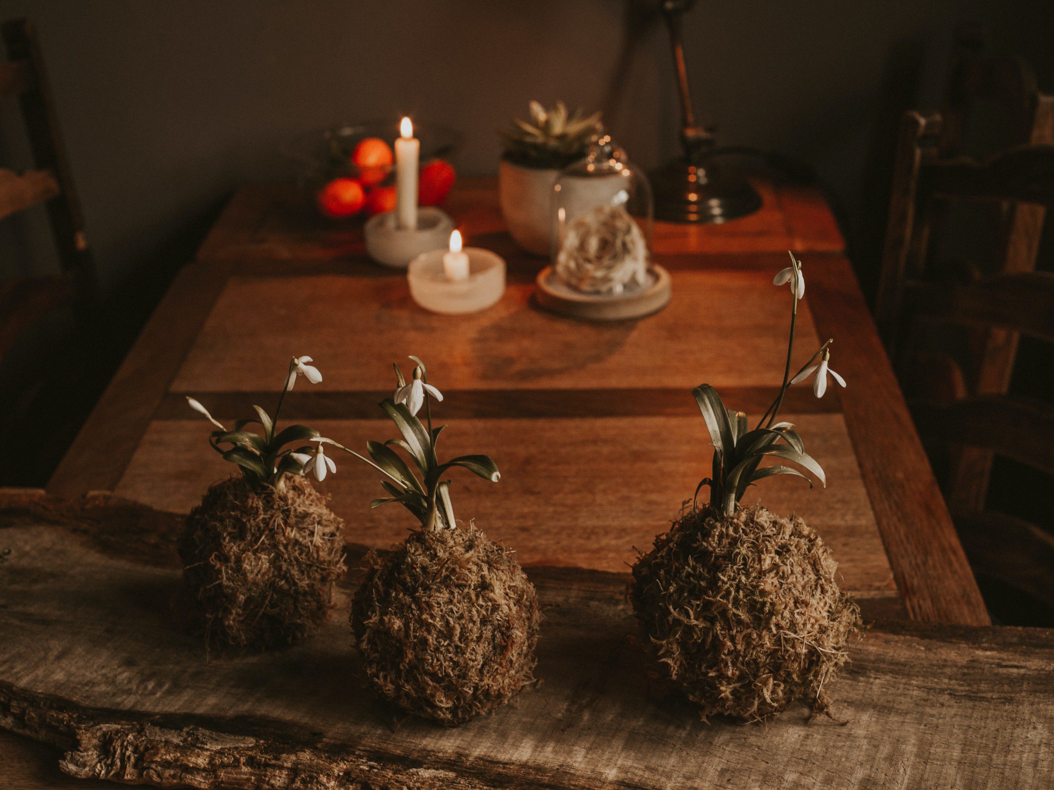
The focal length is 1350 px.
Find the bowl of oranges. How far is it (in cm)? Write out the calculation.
Location: (369, 168)
Edges: (297, 172), (451, 161)
Apparent size = √((451 − 297)² + (172 − 161)²) = 154 px
Physical size ≈ 16.4 cm
Distance from the camera = focal length × physical size ÷ apparent size = 1350 × 16.4 ÷ 154 = 143.8 cm
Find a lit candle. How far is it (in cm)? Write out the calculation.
Location: (406, 177)
Edges: (406, 228), (407, 118)
Apparent size = √((407 − 406)² + (228 − 118)²) = 110 px
Physical size ≈ 10.7 cm
Distance from the camera = focal length × physical size ÷ apparent size = 1350 × 10.7 ÷ 110 = 131.3 cm
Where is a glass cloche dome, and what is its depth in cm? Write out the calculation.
Location: (602, 224)
Edges: (602, 293), (604, 135)
Apparent size = √((604 − 602)² + (293 − 135)²) = 158 px
Physical size ≈ 14.8 cm
Distance from the camera = focal length × physical size ÷ apparent size = 1350 × 14.8 ÷ 158 = 126.5 cm
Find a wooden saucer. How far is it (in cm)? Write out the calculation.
Location: (604, 303)
Edges: (535, 297), (669, 296)
Apparent size = √((669 − 535)² + (297 − 296)²) = 134 px
Physical size ≈ 12.3 cm
Distance from the camera = focal length × physical size ÷ apparent size = 1350 × 12.3 ÷ 134 = 123.9 cm
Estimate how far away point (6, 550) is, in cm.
92.0
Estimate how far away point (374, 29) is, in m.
1.558
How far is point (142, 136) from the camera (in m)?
1.619
